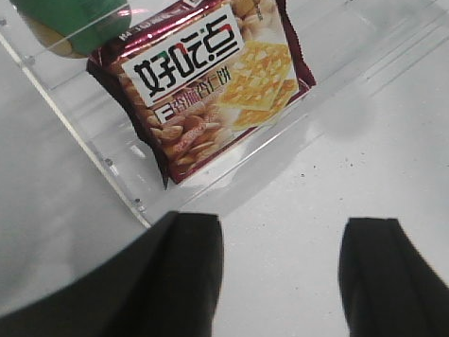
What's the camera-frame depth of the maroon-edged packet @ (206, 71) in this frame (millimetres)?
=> Approx. 315 millimetres.
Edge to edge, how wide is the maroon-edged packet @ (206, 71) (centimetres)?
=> Approx. 13.3 centimetres.
